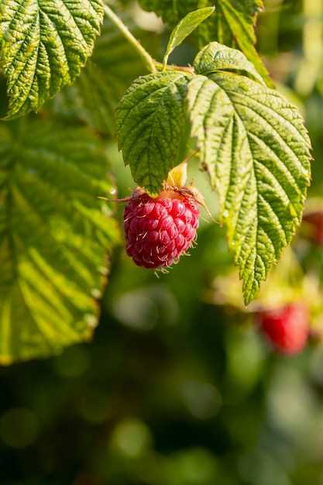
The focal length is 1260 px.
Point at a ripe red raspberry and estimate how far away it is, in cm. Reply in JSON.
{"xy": [159, 228], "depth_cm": 32.5}
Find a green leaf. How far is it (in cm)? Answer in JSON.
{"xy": [250, 165], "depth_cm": 29.9}
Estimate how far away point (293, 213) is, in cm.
30.6
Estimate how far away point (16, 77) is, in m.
0.305
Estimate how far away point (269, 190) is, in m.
0.302
